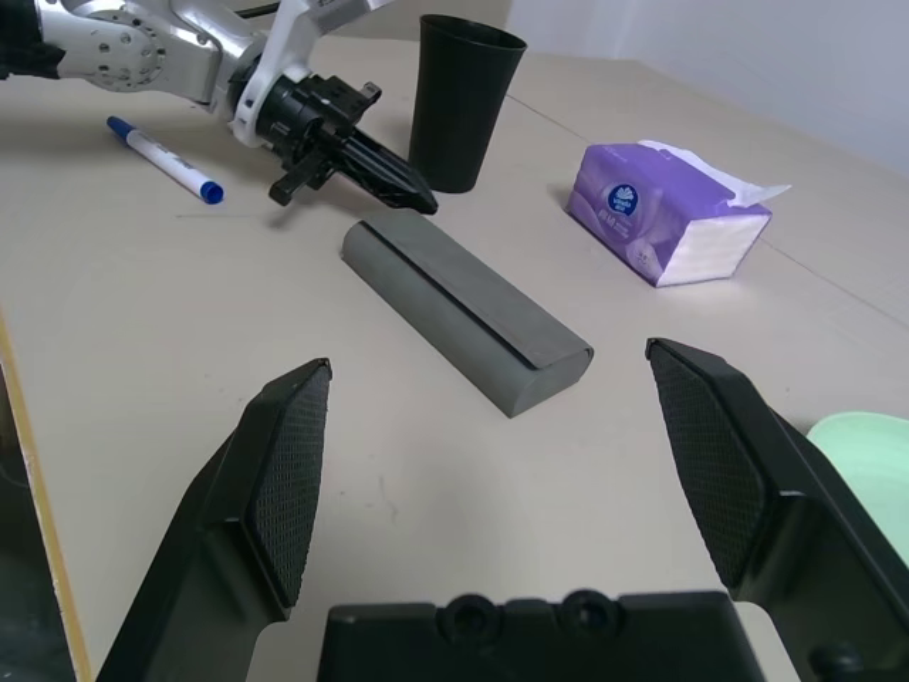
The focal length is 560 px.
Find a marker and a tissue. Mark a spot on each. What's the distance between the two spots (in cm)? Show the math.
Marker: pixel (162, 157), depth ≈ 38.5 cm
Tissue: pixel (679, 219), depth ≈ 39.0 cm
Difference in the image plane ≈ 36.4 cm
Depth difference = 39.0 - 38.5 = 0.5 cm
Straight-line distance = √(difference in the image plane² + depth difference²) = √(36.4² + 0.5²) = 36.4 cm
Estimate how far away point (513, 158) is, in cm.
56.7
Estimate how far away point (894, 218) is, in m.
0.685
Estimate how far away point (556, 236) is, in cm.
45.1
